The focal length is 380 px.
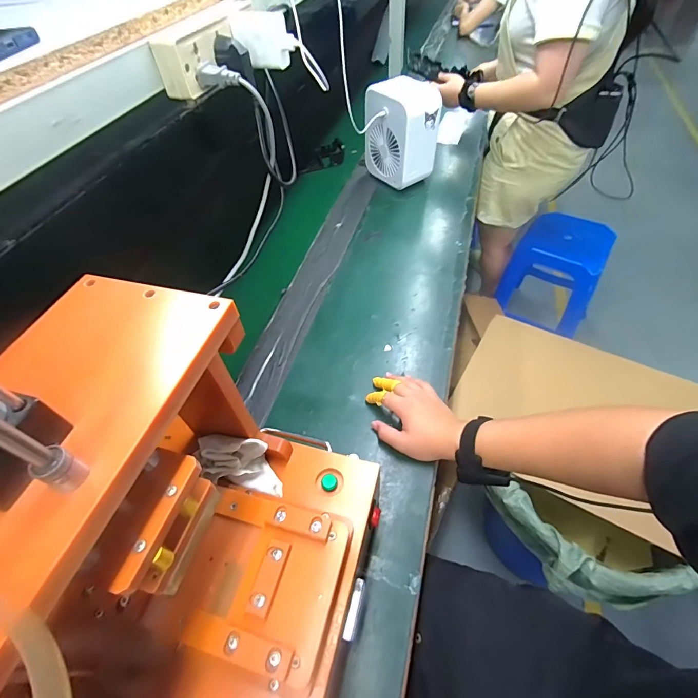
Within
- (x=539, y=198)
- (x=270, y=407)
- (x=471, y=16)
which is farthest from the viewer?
(x=471, y=16)

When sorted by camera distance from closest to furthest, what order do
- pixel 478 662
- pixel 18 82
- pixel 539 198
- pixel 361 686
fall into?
1. pixel 18 82
2. pixel 361 686
3. pixel 478 662
4. pixel 539 198

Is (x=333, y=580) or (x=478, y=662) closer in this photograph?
(x=333, y=580)

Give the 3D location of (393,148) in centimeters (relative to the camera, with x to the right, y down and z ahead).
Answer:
(11.0, -49.7, 93.9)

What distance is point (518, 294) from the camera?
1.823 meters

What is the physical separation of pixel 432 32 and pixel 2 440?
259.5 centimetres

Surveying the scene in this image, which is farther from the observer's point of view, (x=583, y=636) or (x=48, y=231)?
(x=48, y=231)

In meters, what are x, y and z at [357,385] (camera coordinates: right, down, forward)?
(0.015, 0.060, 0.628)

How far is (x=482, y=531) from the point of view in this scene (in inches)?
43.91

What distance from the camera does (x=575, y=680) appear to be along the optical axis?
38.4 centimetres

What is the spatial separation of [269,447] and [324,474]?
0.066 m

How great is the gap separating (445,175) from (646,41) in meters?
0.642

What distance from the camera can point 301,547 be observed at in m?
0.332

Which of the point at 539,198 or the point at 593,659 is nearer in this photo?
the point at 593,659

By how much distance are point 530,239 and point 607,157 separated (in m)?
0.353

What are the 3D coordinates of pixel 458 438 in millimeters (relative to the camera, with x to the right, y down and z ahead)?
(143, 117, 496)

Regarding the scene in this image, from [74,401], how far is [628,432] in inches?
16.94

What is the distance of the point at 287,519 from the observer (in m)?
0.346

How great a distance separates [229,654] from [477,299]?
127.8 centimetres

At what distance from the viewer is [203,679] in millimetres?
314

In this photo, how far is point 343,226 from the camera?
0.921 metres

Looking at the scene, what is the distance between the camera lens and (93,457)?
18.7 cm

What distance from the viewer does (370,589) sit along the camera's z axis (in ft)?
1.455
